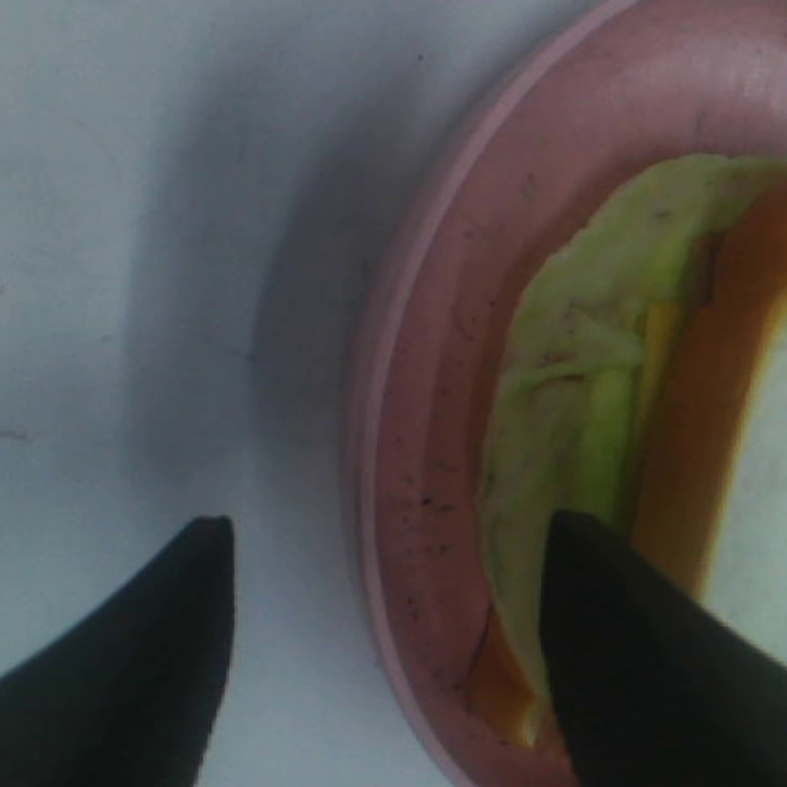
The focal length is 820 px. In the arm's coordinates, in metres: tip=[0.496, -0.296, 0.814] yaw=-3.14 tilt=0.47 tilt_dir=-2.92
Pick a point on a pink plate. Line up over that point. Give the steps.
Pink plate: at (655, 81)
Spot straight below the gripper: (262, 447)
Gap right in the image ≈ 0.088 m
Gap up in the image ≈ 0.075 m
Image right, in the arm's axes = (cos(yaw), sin(yaw)) = (cos(-3.14), sin(-3.14)) = (-1.000, -0.002)
Image up, in the arm's axes = (-sin(yaw), cos(yaw)) = (0.002, -1.000)
Move = gap right × image right + gap up × image up = 0.088 × (-1.000, -0.002) + 0.075 × (0.002, -1.000) = (-0.088, -0.075) m
Goal = tip + move = (0.496, -0.296) + (-0.088, -0.075) = (0.408, -0.371) m
Distance to move = √((-0.088)² + (-0.075)²) = 0.116 m
Lined up to begin with (within 0.02 m)? 0.116 ≥ 0.02, so no
